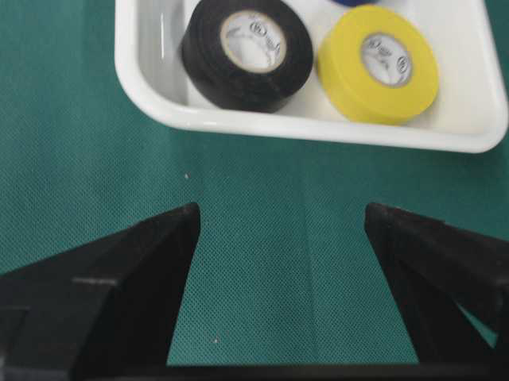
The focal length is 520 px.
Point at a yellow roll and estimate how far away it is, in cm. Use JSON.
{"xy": [342, 72], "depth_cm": 29.3}
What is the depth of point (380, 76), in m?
0.323
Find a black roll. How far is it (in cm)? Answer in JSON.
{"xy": [207, 59], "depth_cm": 26.5}
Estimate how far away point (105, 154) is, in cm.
25.4
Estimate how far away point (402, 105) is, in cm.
30.1
